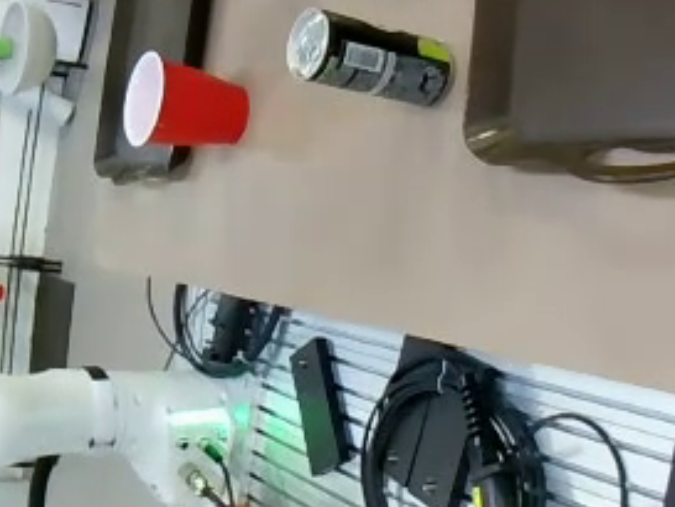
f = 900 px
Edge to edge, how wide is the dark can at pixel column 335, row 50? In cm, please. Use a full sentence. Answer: The true width of the dark can at pixel column 335, row 50 is 4.8 centimetres.
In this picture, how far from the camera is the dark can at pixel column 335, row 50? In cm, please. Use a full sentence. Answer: The camera is separated from the dark can at pixel column 335, row 50 by 58.8 centimetres.
